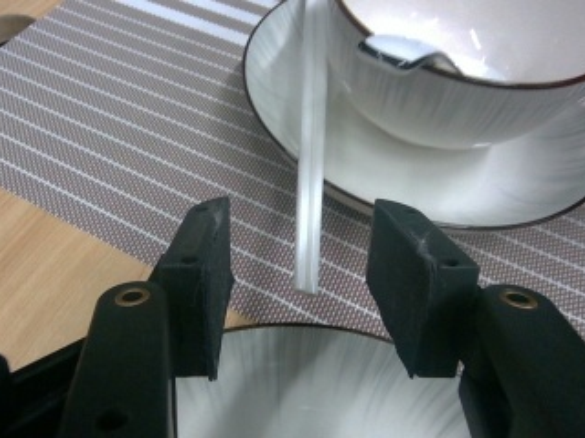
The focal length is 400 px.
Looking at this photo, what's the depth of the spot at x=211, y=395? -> I'd say 12.4 cm.
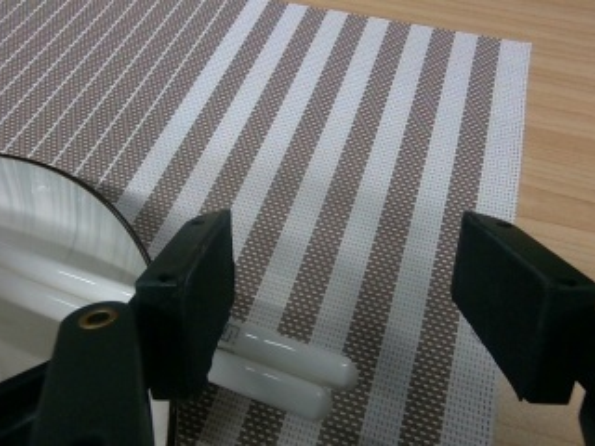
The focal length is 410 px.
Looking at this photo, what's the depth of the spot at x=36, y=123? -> I'd say 18.6 cm.
